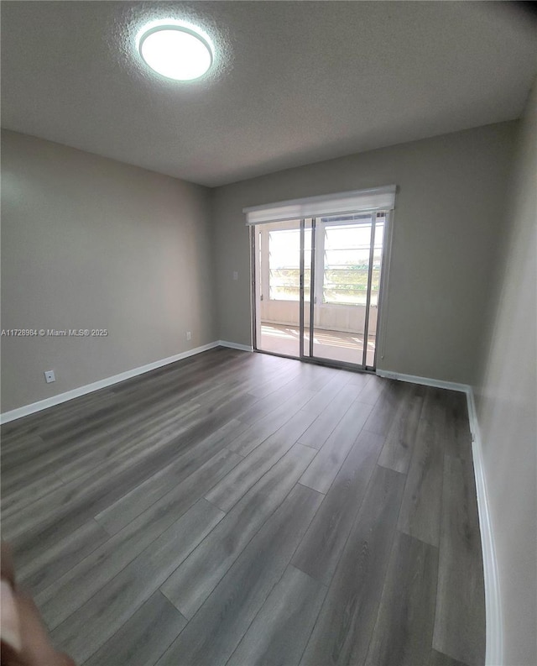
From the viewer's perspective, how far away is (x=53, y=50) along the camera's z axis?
148 cm

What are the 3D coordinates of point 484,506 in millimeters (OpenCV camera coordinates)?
(1195, 956, 1494)

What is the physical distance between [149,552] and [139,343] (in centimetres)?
267

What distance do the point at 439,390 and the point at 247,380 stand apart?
217cm

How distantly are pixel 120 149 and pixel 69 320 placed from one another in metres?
1.84

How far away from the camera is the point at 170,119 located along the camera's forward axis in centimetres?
218

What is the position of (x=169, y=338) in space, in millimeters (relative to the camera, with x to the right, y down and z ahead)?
(-1451, 86, 3975)

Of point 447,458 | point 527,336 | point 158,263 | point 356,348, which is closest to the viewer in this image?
point 527,336

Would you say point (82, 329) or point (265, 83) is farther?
point (82, 329)

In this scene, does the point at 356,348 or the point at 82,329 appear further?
the point at 356,348

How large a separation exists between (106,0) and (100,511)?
2.57 metres

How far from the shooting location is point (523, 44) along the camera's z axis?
1.48 m

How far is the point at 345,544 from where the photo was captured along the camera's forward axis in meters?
1.37

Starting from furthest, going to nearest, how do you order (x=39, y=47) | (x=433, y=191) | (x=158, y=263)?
(x=158, y=263)
(x=433, y=191)
(x=39, y=47)

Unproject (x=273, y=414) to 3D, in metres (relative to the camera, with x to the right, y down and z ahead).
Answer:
(0.05, 0.77, 2.57)

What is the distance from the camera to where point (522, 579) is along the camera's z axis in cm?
86

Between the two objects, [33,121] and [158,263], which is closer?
[33,121]

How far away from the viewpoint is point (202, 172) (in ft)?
11.5

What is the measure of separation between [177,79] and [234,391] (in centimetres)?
263

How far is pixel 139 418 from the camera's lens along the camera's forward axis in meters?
2.53

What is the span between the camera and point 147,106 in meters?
1.99

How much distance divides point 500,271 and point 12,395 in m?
4.40

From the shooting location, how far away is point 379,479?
5.83 feet
